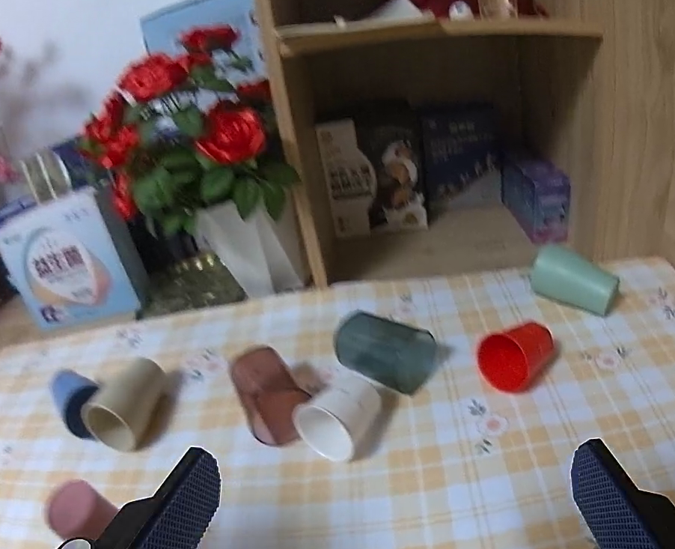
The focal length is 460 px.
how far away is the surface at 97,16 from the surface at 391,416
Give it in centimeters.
99.4 cm

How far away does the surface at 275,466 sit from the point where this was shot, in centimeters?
43.3 cm

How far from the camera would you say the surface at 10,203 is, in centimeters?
101.3 cm

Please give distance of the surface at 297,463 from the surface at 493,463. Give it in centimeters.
19.1 cm

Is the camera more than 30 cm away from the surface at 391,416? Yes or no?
yes

